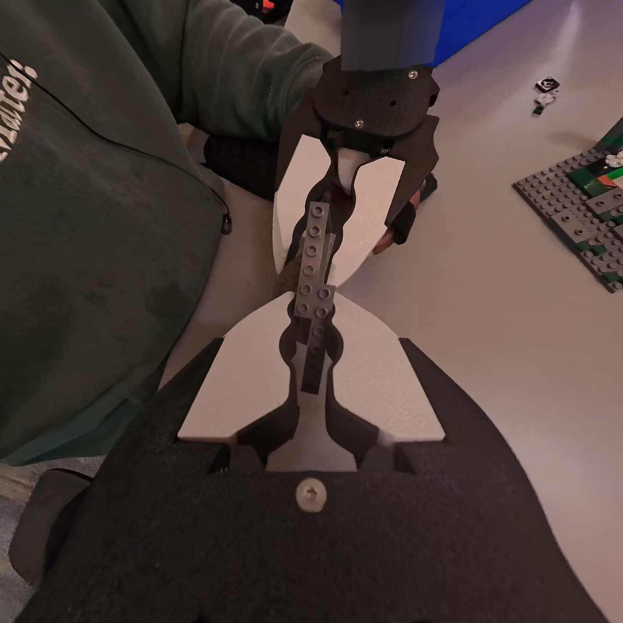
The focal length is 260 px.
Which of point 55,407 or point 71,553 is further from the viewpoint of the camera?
point 55,407

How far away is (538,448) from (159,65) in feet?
1.625

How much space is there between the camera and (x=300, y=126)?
0.173m

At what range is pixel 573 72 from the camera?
28.9 cm

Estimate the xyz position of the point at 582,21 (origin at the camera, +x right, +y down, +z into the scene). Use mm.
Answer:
(320, -343, 309)

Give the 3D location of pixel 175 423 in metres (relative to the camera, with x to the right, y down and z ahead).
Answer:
(-0.034, 0.028, 0.066)

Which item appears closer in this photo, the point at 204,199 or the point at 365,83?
the point at 365,83

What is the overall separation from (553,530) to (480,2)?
50.1 cm

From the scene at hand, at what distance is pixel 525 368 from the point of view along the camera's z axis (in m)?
0.209

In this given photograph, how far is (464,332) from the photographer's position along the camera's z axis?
0.741 ft

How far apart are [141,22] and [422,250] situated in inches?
13.60

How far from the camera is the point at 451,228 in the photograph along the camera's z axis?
0.258 metres

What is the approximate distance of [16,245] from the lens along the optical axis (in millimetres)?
159

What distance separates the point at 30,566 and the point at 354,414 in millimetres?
429

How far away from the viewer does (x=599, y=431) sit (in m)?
0.189

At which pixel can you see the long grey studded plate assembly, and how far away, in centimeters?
[313, 269], 11.2 centimeters

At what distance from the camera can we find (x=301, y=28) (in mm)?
404

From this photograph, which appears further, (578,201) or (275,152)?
(275,152)
